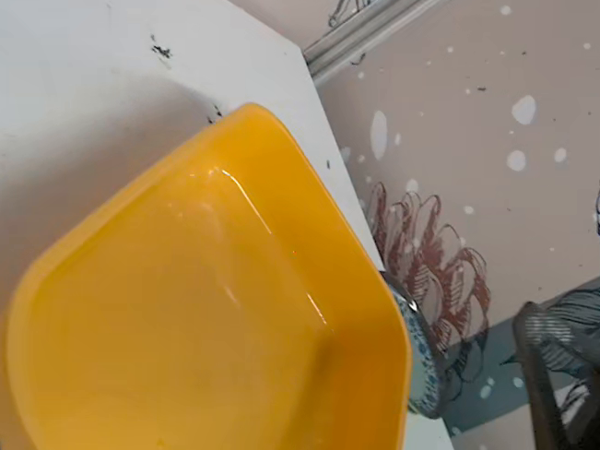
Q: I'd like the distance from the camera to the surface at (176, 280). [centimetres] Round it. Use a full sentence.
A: The z-distance from the camera to the surface at (176, 280) is 45 centimetres.
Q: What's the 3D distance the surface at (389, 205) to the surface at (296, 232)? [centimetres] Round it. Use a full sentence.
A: The distance from the surface at (389, 205) to the surface at (296, 232) is 31 centimetres.
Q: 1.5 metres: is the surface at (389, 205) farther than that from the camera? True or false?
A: False
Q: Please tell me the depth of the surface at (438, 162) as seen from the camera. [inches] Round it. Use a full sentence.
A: From where the picture was taken, the surface at (438, 162) is about 33 inches away.
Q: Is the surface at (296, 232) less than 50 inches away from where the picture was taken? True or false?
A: True
